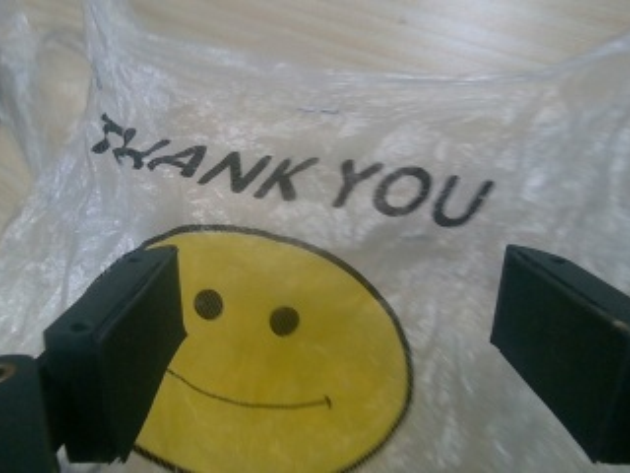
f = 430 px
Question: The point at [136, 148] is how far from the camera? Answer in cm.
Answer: 16.1 cm.

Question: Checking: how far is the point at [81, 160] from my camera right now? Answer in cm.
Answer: 16.3 cm.

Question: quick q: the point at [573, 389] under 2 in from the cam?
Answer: No.

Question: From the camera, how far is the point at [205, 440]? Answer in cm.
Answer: 10.2 cm.

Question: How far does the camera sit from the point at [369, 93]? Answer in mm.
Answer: 171 mm.

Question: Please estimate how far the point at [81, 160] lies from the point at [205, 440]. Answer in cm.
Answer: 11.9 cm.

